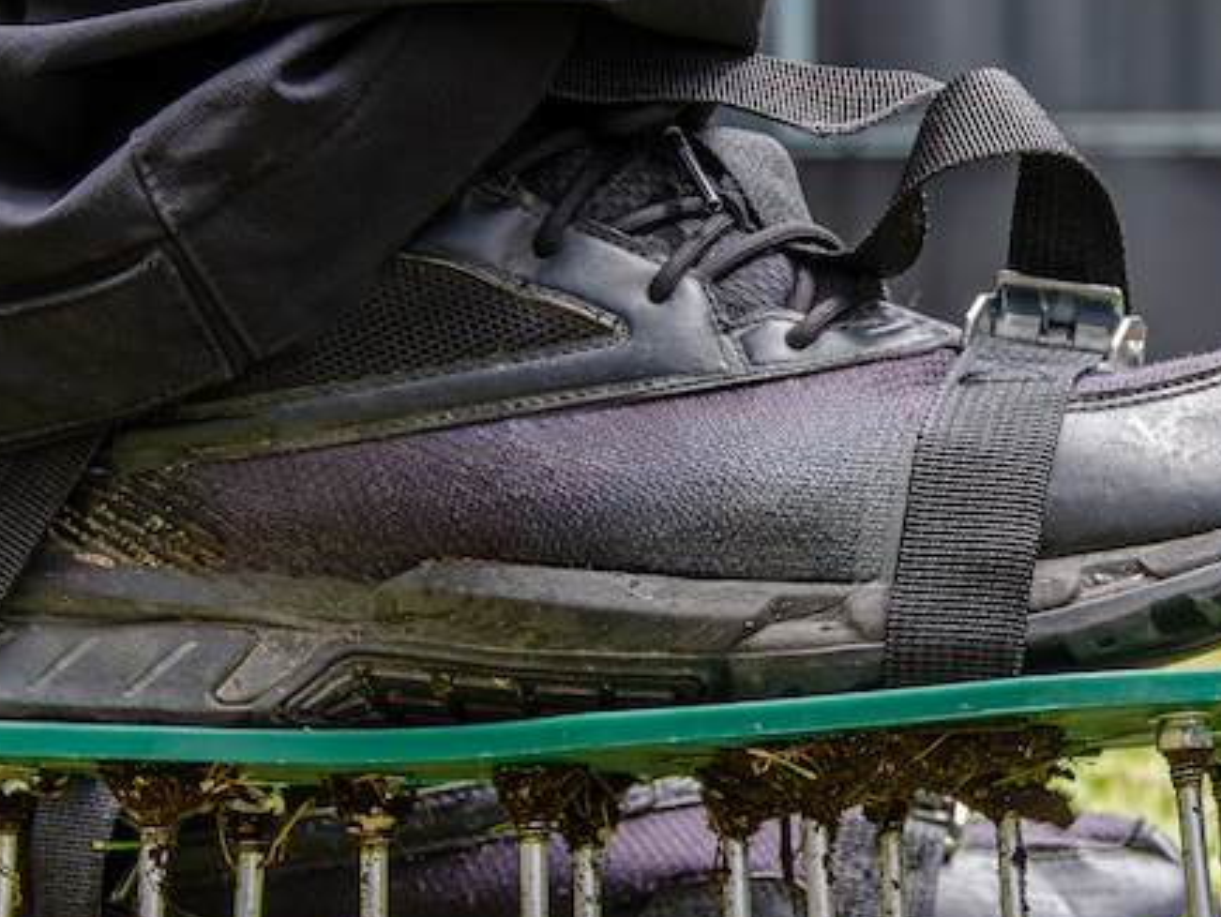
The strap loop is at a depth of 30.4 inches.
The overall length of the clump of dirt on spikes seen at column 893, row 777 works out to 2.6 inches.
